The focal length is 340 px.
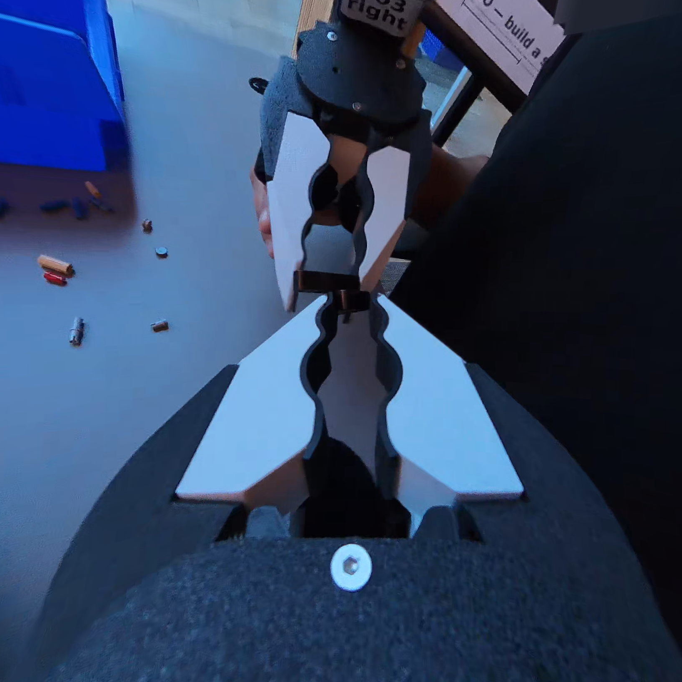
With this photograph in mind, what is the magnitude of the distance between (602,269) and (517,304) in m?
0.05

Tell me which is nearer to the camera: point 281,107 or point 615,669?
point 615,669

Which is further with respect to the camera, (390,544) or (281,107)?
(281,107)

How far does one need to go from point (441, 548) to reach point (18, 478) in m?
0.22

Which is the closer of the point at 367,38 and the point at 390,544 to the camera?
the point at 390,544

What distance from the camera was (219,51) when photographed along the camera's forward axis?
40.3 centimetres

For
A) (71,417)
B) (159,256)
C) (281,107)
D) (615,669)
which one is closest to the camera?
(615,669)

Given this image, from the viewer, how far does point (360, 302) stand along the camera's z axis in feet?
0.46

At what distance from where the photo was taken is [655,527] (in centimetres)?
17.3

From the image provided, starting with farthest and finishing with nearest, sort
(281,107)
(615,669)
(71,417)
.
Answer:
(71,417)
(281,107)
(615,669)

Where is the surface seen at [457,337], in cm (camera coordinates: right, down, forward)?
(9.9, -0.4, 27.7)

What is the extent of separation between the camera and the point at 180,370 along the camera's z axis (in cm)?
23.0

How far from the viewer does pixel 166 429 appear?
79mm

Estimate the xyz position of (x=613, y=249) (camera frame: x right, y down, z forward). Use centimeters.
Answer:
(15.4, -5.2, 18.1)

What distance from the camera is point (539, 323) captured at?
21.7 centimetres

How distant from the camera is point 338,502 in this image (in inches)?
9.00

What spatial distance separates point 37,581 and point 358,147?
0.28 meters

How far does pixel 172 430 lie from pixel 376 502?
7.67 inches

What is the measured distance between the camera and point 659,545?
17.3 centimetres

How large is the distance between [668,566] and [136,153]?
18.29 inches

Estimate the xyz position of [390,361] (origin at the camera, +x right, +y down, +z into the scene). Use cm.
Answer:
(1.5, 0.6, 10.0)

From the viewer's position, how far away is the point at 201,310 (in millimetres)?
254

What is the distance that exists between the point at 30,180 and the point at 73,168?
2.9 cm
